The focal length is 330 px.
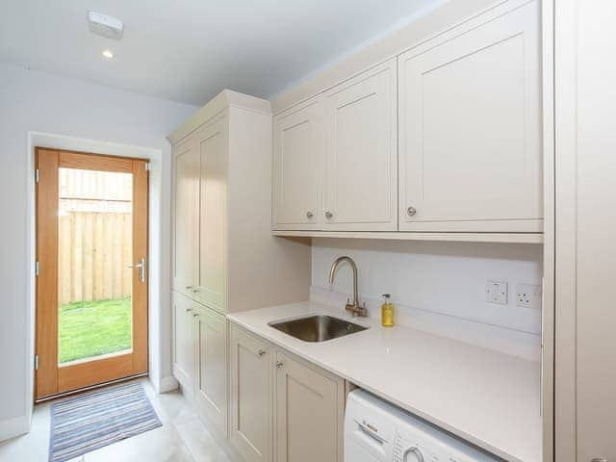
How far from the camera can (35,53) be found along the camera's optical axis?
2088 millimetres

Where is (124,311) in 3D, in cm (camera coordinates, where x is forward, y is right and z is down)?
(300, -166, 73)

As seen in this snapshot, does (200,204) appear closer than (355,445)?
No

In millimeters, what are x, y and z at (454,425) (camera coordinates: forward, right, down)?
(872, 387, 513)

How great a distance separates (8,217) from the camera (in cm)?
223

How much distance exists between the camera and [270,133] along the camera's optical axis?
7.04ft

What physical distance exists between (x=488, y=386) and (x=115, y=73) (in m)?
2.86

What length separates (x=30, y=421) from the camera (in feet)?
7.61

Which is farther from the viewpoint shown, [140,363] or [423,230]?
[140,363]

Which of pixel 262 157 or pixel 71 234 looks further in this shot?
pixel 71 234

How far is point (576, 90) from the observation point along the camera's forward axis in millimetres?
694

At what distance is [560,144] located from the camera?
2.34 ft

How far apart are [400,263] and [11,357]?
2.66m

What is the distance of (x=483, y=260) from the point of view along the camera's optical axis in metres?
1.48

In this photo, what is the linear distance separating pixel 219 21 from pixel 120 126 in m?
1.36

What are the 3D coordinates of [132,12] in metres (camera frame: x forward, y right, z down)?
(1.70, -0.90, -1.12)

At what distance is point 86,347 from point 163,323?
2.27ft

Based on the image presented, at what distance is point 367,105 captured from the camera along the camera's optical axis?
5.00 ft

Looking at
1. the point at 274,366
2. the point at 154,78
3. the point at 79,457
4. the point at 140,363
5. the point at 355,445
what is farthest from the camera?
the point at 140,363

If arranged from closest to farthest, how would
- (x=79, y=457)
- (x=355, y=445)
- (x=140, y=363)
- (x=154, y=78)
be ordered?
(x=355, y=445) → (x=79, y=457) → (x=154, y=78) → (x=140, y=363)

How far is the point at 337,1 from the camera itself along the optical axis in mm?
1634

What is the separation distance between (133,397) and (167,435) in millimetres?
691

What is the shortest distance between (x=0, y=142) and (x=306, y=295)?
2.28 meters
